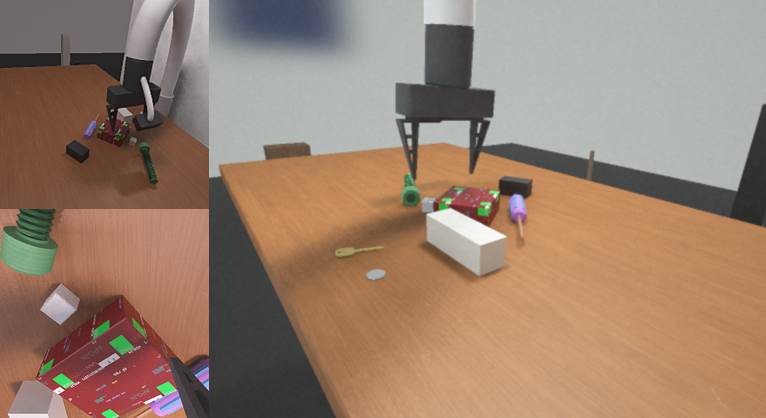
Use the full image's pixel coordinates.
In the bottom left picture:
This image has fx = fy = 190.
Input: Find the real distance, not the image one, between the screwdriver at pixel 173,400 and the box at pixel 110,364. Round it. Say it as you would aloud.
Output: Nine centimetres.
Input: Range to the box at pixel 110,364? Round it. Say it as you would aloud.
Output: Fourteen centimetres.
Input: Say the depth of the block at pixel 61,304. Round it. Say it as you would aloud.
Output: Thirteen centimetres.
